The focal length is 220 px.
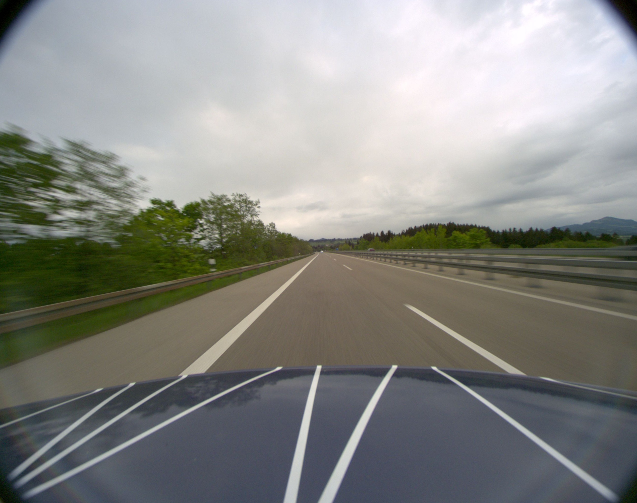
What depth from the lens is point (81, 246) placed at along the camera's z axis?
32.4ft

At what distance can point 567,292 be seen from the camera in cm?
699

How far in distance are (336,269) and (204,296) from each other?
38.0 feet

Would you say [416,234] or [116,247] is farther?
[416,234]

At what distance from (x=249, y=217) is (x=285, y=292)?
93.4ft

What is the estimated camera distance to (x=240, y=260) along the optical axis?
28.5 metres

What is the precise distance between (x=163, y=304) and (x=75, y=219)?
7.05 meters

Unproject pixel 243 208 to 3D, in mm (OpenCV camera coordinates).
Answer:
(-12267, -7318, 35796)

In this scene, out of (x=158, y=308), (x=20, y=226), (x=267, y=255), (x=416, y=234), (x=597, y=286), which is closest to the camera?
(x=597, y=286)

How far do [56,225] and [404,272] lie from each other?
18.5m

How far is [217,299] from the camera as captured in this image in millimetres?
8504

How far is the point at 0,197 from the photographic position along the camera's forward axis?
363 inches

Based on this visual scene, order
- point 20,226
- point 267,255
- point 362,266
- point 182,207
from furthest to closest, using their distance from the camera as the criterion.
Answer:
1. point 267,255
2. point 182,207
3. point 362,266
4. point 20,226

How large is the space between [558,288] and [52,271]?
19.8m

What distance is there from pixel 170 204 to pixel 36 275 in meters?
15.0

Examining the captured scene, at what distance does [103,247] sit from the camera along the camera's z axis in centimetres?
1087

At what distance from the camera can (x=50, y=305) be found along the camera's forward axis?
11.1m

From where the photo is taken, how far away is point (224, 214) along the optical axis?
2873 cm

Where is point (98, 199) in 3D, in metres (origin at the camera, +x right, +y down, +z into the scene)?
(-11.99, -2.95, 12.14)

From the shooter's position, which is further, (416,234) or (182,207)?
(416,234)

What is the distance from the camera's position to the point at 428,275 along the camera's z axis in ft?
41.4

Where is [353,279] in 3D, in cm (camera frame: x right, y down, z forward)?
(188, 140, 1235)
